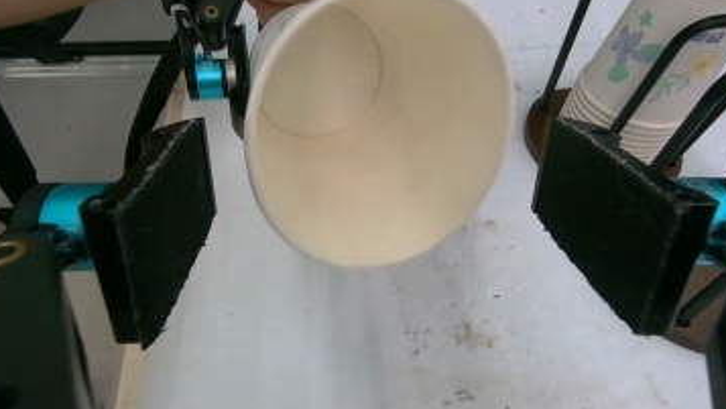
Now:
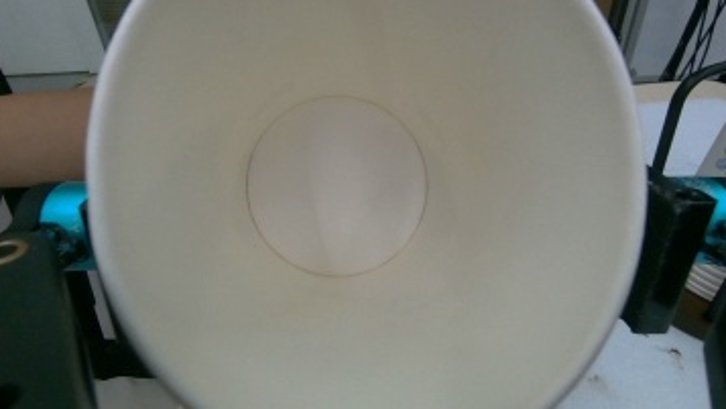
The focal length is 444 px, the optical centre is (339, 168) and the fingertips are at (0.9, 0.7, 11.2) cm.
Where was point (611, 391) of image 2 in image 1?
[499, 232]
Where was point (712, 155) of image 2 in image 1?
[612, 35]
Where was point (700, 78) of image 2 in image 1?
out of view
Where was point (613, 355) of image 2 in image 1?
[506, 205]
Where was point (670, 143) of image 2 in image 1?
[582, 18]
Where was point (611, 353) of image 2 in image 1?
[505, 203]
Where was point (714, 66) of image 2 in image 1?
out of view
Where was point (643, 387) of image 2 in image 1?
[524, 228]
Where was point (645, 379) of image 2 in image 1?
[527, 222]
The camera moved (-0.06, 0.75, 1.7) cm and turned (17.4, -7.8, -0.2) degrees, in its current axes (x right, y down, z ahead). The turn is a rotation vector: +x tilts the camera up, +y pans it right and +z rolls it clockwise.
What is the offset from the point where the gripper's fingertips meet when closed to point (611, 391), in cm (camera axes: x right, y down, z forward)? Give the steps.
In image 1: (499, 232)
Lens distortion: small, but the shift is too small to rely on once the turn is undone
Depth by eye: about 22.2 cm
Right of the camera: about 13.8 cm
Down from the camera: about 11.3 cm
From the fingertips = (right, down, depth) - fingertips = (13.8, 11.3, 22.2) - (0.9, 0.7, 11.2) = (12.9, 10.6, 11.0) cm
Between the fingers? no
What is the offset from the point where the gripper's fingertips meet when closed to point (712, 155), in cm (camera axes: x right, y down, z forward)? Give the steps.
In image 1: (612, 35)
Lens distortion: small, but the shift is too small to rely on once the turn is undone
Depth by eye: about 23.6 cm
Right of the camera: about 20.1 cm
Down from the camera: about -0.7 cm
From the fingertips = (right, down, depth) - fingertips = (20.1, -0.7, 23.6) - (0.9, 0.7, 11.2) = (19.2, -1.4, 12.4) cm
Between the fingers? no
